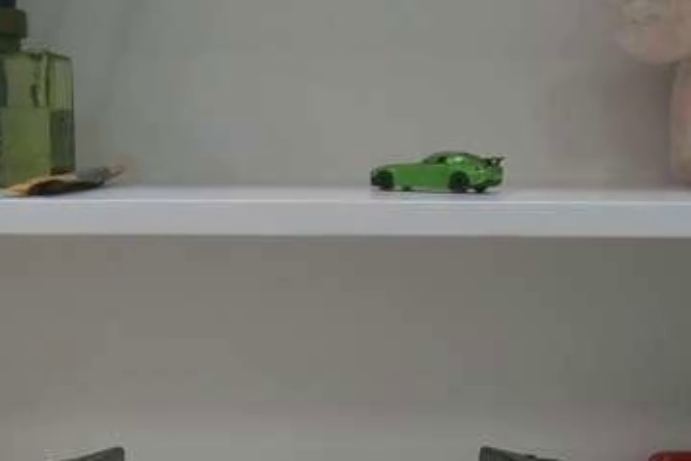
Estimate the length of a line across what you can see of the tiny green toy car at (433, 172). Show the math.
Physical size: about 8.1 cm
Edge pixels: (370, 172), (504, 172)
Size in pixels = 504 - 370 = 134 px
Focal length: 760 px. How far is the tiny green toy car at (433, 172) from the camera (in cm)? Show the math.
Depth = focal length * physical size / size in pixels = 760 * 8.1 / 134 = 45.9 cm
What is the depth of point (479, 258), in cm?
63.7
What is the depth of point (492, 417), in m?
0.663
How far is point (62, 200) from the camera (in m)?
0.403
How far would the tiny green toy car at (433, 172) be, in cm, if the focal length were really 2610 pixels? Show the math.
Depth = focal length * physical size / size in pixels = 2610 * 8.1 / 134 = 157.8 cm
